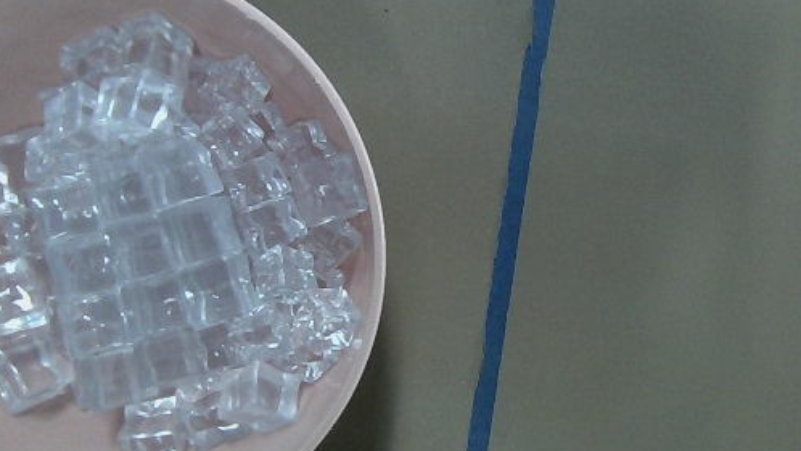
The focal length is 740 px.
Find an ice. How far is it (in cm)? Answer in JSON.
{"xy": [153, 440], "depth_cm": 30.4}
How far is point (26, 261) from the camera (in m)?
0.30
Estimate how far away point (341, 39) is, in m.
0.34
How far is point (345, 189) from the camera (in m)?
0.29
